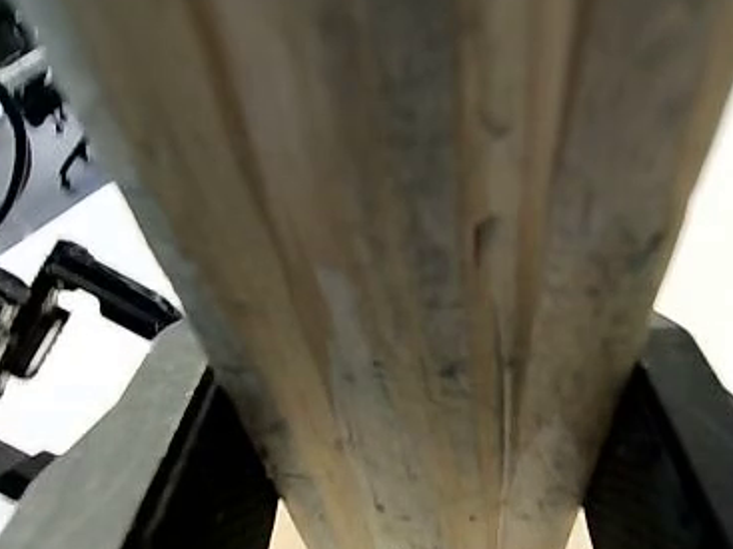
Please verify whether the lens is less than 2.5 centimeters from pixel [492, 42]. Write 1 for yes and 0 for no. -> 0
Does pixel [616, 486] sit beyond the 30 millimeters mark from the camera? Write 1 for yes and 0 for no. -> 1
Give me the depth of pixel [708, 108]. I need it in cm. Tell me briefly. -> The estimated depth of pixel [708, 108] from the camera is 4.4 centimeters.
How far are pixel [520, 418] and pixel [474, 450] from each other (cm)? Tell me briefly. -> The distance separating pixel [520, 418] and pixel [474, 450] is roughly 0.6 centimeters.
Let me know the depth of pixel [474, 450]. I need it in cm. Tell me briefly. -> Seen from the camera, pixel [474, 450] lies at a depth of 6.5 centimeters.
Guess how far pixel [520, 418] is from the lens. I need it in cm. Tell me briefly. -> The distance from the camera to pixel [520, 418] is 6.2 centimeters.
